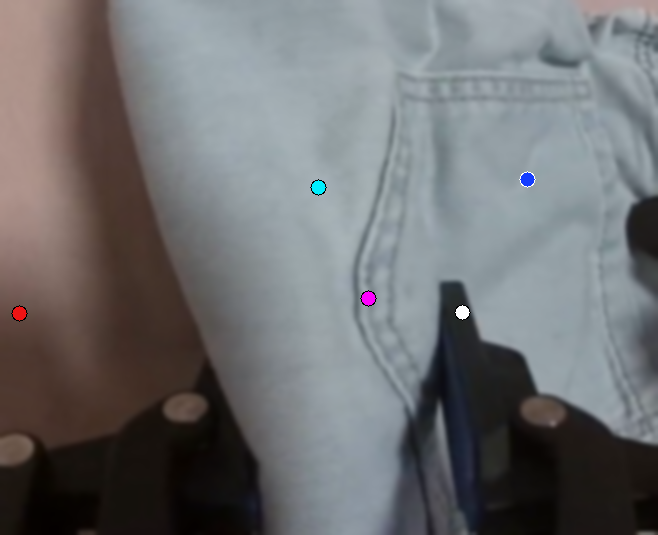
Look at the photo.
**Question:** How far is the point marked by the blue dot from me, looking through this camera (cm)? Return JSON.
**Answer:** {"answer_cm": 16.9}

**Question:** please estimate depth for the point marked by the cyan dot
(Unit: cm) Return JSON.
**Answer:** {"answer_cm": 11.2}

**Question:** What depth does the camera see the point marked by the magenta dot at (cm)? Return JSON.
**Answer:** {"answer_cm": 10.9}

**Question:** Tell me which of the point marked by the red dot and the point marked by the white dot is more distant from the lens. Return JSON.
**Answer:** {"answer": "point marked by the red dot"}

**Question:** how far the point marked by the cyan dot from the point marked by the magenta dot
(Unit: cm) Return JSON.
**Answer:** {"answer_cm": 2.3}

